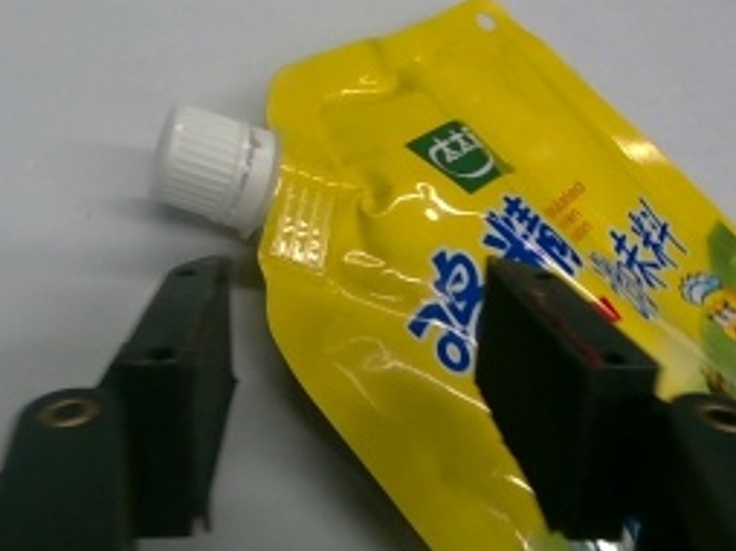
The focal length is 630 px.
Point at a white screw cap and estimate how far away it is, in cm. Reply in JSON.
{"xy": [215, 166], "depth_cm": 10.8}
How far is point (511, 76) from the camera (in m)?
0.181
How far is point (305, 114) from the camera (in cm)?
13.5
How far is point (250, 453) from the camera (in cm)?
11.5
